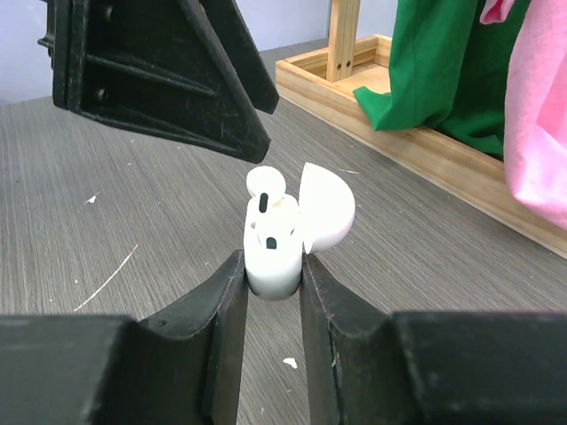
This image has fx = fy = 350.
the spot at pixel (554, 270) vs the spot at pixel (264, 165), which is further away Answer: The spot at pixel (264, 165).
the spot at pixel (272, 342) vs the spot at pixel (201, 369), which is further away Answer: The spot at pixel (272, 342).
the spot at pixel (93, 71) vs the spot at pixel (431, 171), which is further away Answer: The spot at pixel (431, 171).
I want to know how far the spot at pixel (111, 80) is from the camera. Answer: 13.7 centimeters.
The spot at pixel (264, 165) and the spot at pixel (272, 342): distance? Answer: 22.7 centimeters.
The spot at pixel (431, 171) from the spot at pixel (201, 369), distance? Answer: 38.4 centimeters.
